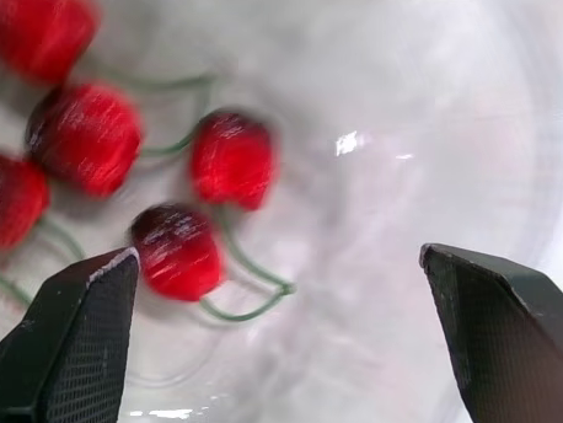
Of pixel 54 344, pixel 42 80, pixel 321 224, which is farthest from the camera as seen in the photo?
pixel 321 224

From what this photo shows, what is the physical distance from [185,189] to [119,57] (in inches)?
1.78

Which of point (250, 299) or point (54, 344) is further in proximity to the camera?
point (250, 299)

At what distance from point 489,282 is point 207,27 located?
0.375 feet

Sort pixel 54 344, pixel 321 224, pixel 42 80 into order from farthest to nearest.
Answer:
pixel 321 224 > pixel 42 80 > pixel 54 344

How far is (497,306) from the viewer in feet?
0.253

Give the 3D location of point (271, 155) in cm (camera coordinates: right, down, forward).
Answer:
(-0.4, -1.8, 16.0)

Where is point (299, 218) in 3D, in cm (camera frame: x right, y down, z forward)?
(0.6, 0.3, 17.1)

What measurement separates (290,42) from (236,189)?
52mm

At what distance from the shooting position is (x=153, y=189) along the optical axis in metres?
0.151

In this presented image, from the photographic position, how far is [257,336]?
16.9 centimetres

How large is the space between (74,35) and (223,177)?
59 millimetres

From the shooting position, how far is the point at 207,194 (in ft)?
0.507

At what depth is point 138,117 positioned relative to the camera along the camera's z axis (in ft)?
0.474

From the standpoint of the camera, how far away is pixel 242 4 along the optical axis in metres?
0.154

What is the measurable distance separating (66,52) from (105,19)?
0.016m

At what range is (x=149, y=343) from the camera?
15.5cm

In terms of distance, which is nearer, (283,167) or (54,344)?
(54,344)

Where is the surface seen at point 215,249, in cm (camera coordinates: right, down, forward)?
(-2.2, 1.3, 15.8)

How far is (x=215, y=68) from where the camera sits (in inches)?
6.05

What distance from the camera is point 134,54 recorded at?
0.142m

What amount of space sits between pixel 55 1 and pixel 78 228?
0.211ft
